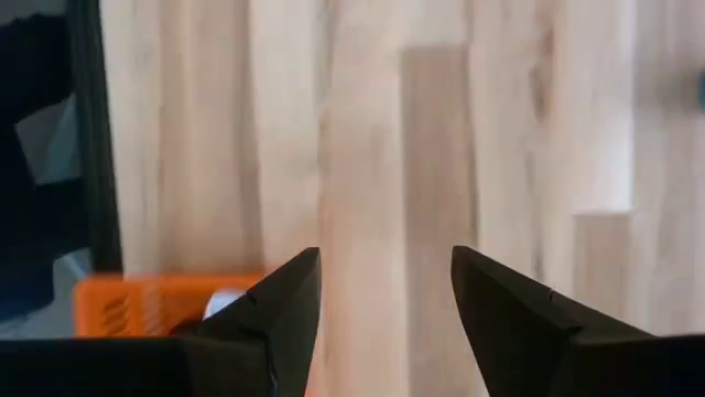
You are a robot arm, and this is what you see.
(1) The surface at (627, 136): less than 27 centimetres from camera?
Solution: Yes.
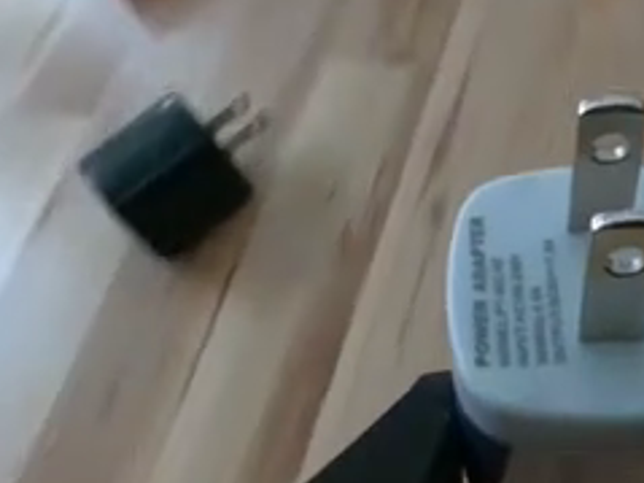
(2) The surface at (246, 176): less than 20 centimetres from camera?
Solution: No.
